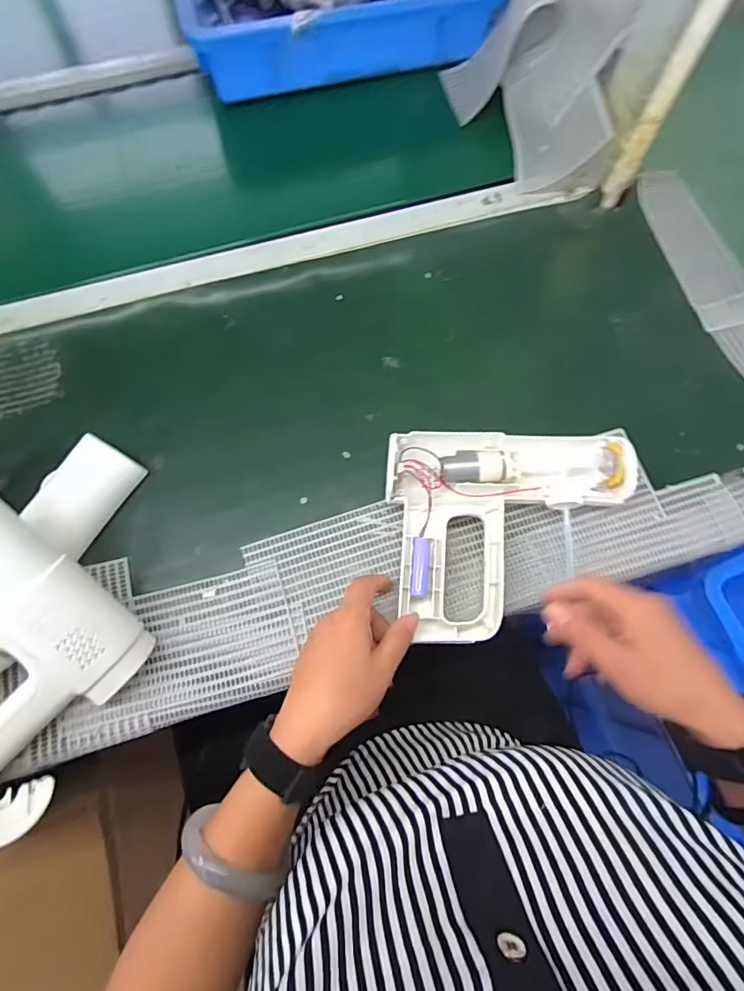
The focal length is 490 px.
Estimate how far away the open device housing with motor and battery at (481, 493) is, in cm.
42.5
